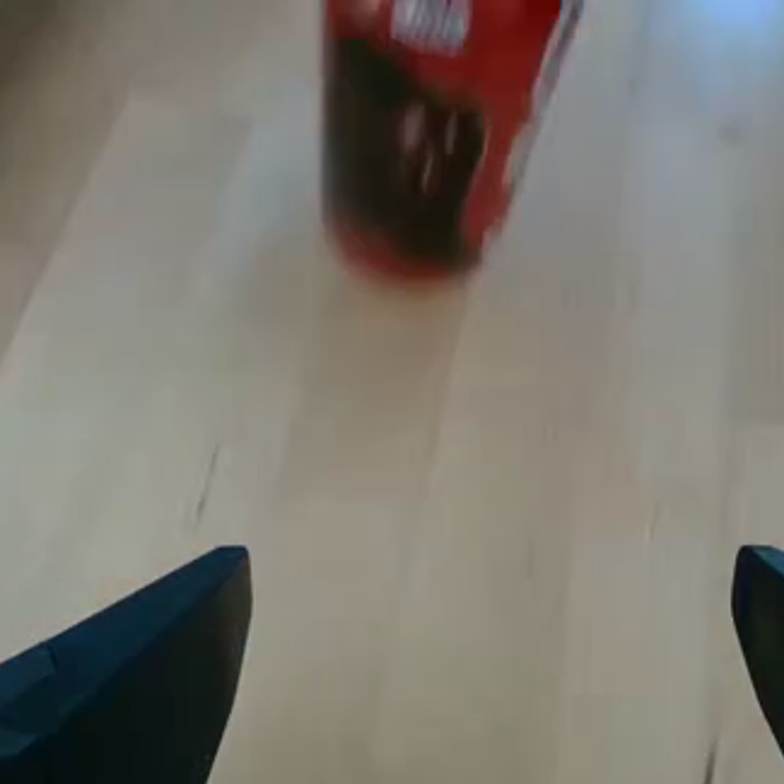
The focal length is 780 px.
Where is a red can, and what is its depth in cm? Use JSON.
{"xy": [440, 63], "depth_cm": 19.6}
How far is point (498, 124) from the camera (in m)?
0.216
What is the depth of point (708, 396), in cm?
26.9
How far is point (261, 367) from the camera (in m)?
0.254
